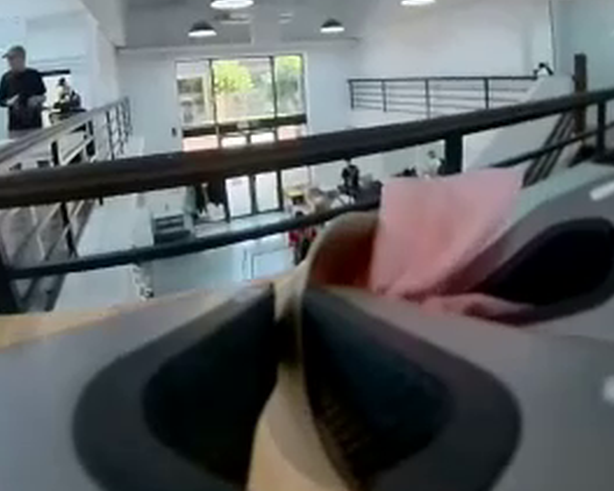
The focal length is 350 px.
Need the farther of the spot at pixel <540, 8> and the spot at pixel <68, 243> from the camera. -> My answer is the spot at pixel <540, 8>.
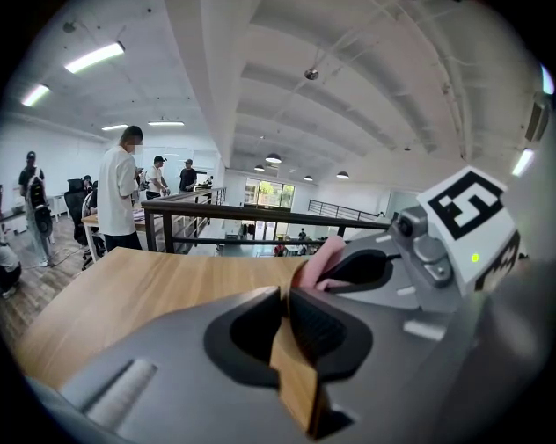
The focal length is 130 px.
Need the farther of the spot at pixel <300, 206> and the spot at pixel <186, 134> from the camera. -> My answer is the spot at pixel <300, 206>.
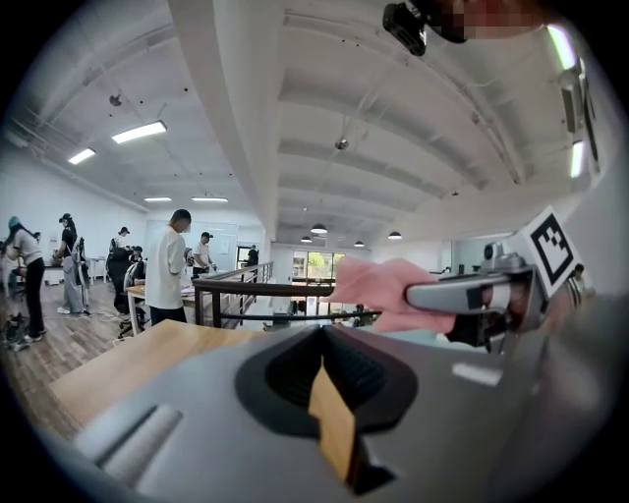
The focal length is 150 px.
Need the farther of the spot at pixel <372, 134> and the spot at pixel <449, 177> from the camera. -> My answer is the spot at pixel <449, 177>.
